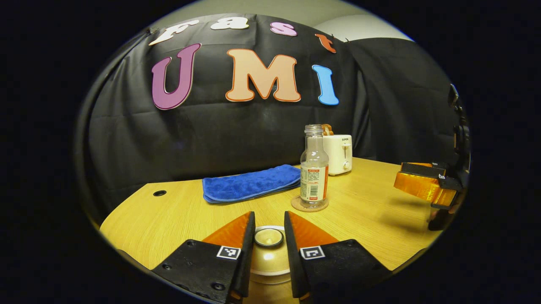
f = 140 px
Width across the bottle @ x=314, y=157, please. Reply in plain English. It's about 0.056m across.
Let me know the depth of the coaster @ x=296, y=202. Reply in plain English. Close to 0.310m.
Which object has the greater depth, the bottle @ x=314, y=157 or the blue towel @ x=237, y=188? Reply in plain English. I think the blue towel.
